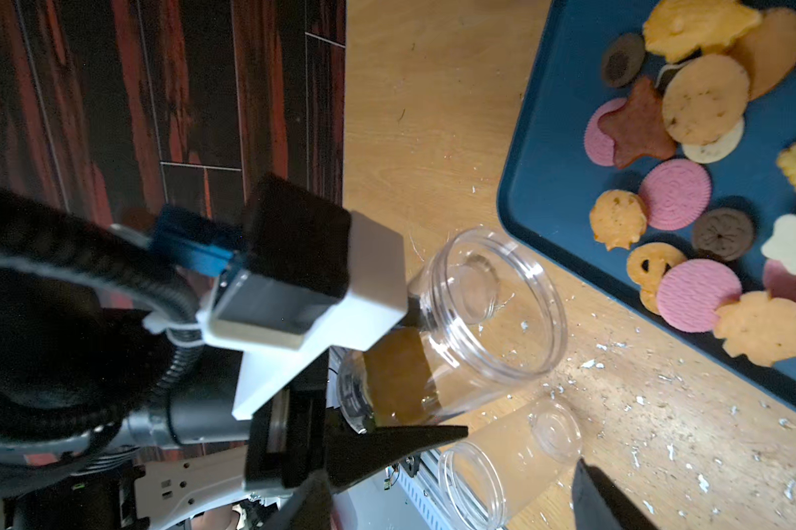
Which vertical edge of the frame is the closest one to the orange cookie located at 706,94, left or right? Right
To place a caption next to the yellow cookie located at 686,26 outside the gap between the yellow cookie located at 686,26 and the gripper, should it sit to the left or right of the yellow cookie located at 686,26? Right
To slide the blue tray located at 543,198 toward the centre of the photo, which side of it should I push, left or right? Right
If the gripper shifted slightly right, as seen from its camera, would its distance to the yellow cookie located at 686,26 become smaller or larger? Smaller
